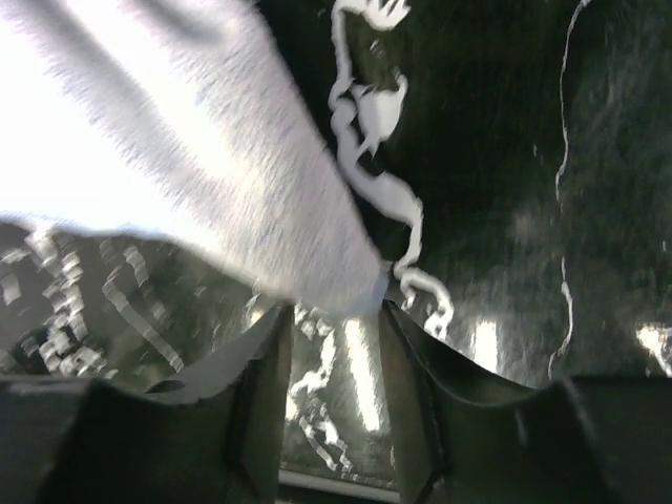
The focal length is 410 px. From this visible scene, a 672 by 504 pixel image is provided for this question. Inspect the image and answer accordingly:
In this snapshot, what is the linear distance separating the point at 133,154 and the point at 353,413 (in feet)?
0.51

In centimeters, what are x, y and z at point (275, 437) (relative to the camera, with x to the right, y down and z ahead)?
(-1.7, 4.8, 10.8)

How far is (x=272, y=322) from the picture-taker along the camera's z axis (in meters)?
0.12

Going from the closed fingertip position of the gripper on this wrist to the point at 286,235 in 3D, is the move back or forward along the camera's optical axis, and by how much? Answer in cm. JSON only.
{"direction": "back", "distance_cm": 3.6}

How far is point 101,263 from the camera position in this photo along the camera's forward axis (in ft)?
0.65

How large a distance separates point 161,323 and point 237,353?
133 millimetres

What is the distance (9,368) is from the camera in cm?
28.3

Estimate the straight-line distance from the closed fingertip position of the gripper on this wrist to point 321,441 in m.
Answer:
0.11

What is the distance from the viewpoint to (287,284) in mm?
120

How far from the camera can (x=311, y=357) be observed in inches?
7.50

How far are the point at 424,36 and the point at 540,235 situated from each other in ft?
0.23

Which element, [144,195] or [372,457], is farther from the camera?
[372,457]

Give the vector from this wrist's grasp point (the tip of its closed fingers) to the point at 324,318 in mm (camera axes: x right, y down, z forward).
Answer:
(-5, 7, 26)

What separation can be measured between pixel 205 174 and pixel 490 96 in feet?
0.26

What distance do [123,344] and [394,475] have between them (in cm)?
16.6

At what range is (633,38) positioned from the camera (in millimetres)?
98

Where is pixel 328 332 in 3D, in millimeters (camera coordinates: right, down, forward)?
(-5, 33, 179)

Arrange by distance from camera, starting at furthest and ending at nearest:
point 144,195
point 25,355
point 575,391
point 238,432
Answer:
point 25,355, point 144,195, point 238,432, point 575,391

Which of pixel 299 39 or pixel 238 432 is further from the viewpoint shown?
pixel 299 39

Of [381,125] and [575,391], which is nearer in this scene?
[575,391]

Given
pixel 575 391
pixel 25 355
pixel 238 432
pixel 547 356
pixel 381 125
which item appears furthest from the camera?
pixel 25 355

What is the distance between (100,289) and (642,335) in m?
0.24

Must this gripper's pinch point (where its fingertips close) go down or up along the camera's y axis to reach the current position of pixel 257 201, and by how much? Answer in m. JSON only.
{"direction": "up", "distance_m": 0.034}

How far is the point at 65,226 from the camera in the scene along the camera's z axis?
189mm

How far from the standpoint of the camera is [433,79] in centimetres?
11.5

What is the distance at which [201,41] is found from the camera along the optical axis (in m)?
0.10

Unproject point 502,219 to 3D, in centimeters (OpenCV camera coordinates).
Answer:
(5.2, -1.2, 13.1)
